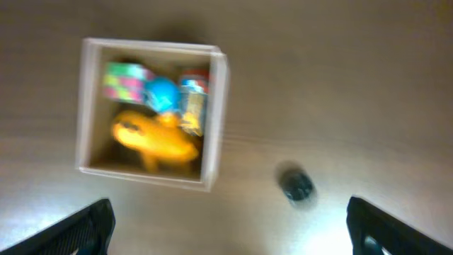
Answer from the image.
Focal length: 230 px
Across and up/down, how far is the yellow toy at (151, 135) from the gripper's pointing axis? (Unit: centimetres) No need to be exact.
11 to the left; 9 down

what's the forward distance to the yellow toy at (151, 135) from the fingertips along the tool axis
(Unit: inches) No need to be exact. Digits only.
10

